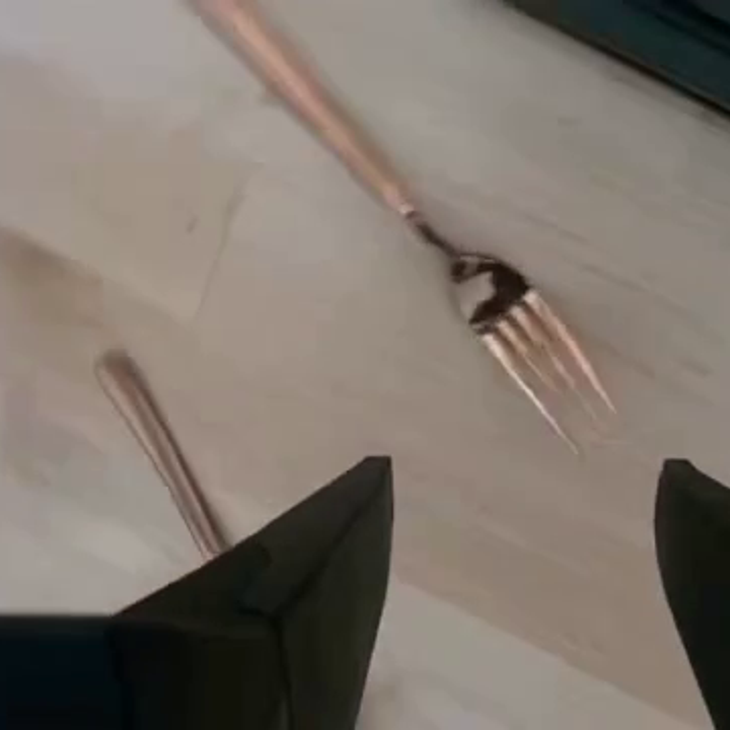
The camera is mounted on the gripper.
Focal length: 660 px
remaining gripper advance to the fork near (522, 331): 7.7cm.
